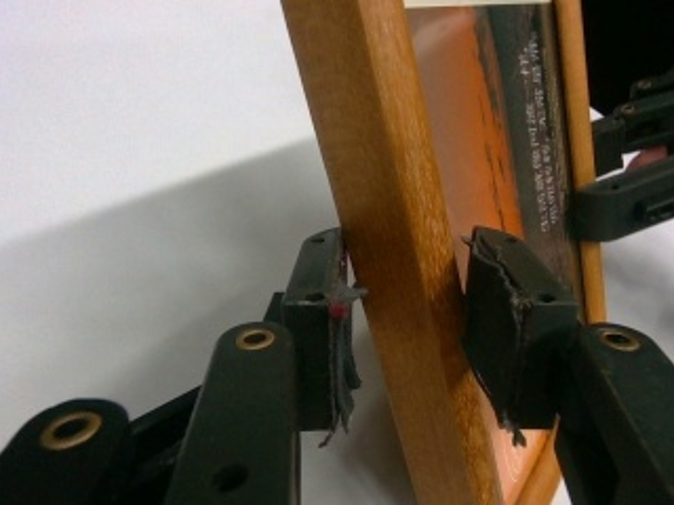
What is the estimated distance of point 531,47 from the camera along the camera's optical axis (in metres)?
0.157

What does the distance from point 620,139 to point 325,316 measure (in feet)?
0.585

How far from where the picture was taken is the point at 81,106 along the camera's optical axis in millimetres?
211

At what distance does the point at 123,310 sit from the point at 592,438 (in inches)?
5.62

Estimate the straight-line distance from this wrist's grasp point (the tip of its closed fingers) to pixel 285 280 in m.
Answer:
0.083

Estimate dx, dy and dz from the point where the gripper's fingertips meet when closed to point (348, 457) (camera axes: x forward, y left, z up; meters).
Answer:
(0.037, 0.013, -0.060)

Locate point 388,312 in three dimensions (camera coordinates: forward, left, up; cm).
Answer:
(9.9, -1.1, -1.3)

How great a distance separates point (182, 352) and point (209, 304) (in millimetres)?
21

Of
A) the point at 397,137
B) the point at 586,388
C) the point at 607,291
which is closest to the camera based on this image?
the point at 586,388

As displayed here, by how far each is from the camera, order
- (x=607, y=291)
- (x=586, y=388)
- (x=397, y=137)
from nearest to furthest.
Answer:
(x=586, y=388)
(x=397, y=137)
(x=607, y=291)

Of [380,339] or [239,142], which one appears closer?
[380,339]

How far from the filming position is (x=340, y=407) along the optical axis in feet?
0.273

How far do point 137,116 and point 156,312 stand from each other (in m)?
0.107

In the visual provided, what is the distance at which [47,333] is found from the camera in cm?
14.5

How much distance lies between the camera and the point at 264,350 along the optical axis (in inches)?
2.73

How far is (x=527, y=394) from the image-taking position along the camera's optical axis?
0.077 m

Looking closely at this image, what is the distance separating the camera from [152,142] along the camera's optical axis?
21.1 cm

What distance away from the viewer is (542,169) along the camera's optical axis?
16.2 cm

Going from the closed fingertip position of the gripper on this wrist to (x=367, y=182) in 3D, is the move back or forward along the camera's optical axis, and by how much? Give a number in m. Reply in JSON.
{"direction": "back", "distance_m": 0.022}

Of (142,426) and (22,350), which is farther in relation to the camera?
(22,350)

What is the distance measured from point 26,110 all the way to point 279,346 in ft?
0.627

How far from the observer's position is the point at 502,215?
0.467ft

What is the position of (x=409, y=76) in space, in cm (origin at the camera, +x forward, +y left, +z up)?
(8.6, -1.4, 3.3)

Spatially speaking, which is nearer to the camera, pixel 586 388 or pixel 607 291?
pixel 586 388

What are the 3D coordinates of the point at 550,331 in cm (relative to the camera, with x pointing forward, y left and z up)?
(7.3, -3.5, -1.3)

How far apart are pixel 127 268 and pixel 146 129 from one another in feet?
0.260

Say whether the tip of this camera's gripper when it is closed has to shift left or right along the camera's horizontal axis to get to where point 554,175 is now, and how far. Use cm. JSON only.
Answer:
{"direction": "right", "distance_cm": 6.5}
